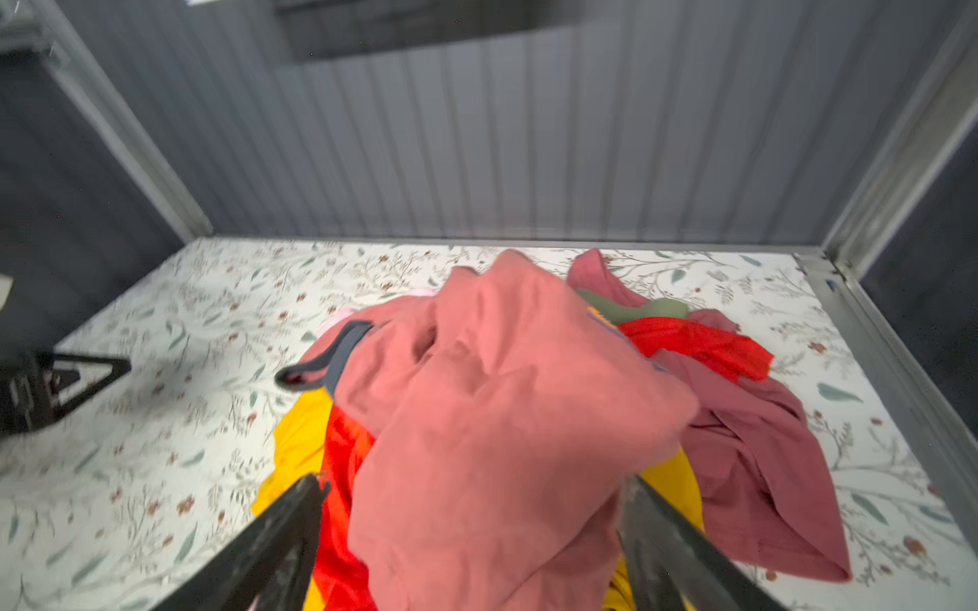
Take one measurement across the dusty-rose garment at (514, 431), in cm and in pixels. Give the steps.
True span ≈ 18.8 cm
Edge pixels: (370, 431), (681, 431)
Apparent span = 681 - 370 = 311 px
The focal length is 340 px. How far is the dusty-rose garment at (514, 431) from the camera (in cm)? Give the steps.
Distance = focal length * true span / apparent span = 340 * 18.8 / 311 = 20.6 cm
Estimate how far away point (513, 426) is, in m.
0.204
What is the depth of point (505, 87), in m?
0.459
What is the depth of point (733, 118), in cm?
41.7
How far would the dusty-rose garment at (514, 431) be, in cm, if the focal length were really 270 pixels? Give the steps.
Distance = focal length * true span / apparent span = 270 * 18.8 / 311 = 16.3 cm
